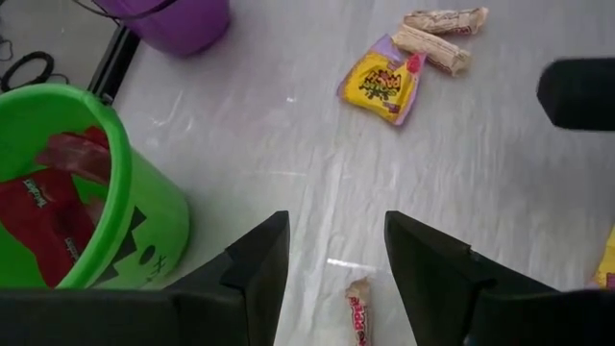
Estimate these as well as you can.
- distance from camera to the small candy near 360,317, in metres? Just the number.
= 0.235
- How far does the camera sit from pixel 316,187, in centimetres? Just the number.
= 29.7
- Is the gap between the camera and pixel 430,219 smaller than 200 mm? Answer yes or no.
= No
